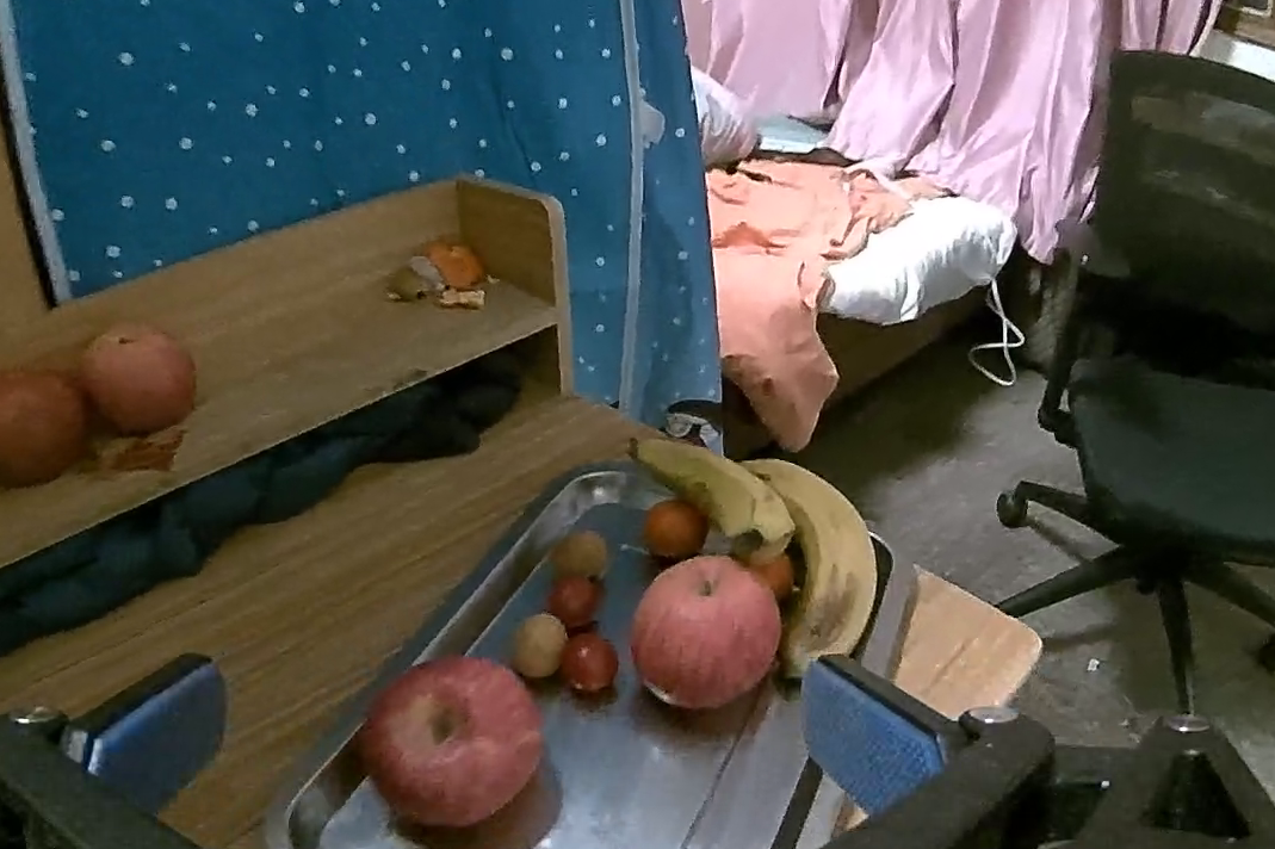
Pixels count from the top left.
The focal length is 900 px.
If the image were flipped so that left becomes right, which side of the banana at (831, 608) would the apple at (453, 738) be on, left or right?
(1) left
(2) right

2

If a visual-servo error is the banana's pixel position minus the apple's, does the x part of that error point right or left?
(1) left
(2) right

2

